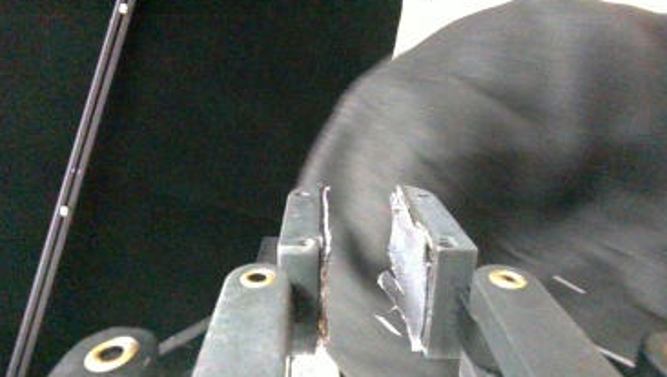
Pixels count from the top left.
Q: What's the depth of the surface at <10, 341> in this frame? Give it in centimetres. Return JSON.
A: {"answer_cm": 105.5}
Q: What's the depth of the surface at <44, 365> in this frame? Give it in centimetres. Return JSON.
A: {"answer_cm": 111.7}
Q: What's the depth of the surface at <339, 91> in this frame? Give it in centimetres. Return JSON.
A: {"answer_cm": 130.7}
